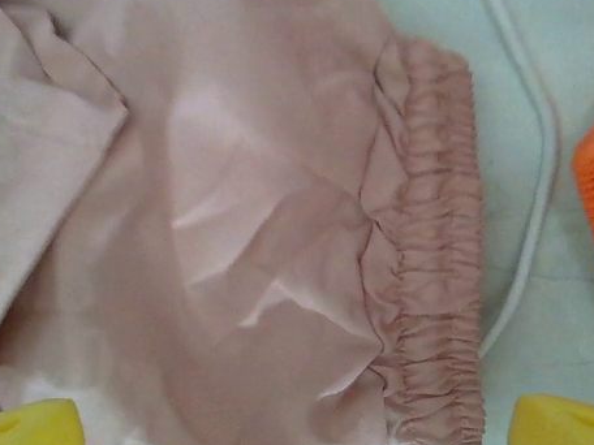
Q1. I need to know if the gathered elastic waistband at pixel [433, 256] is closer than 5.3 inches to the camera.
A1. No

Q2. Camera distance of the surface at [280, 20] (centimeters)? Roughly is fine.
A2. 17

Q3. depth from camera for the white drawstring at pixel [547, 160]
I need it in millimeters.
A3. 192

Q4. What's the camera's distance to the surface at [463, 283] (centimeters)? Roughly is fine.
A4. 17

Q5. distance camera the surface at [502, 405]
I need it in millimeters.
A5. 201

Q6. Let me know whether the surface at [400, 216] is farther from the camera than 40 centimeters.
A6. No

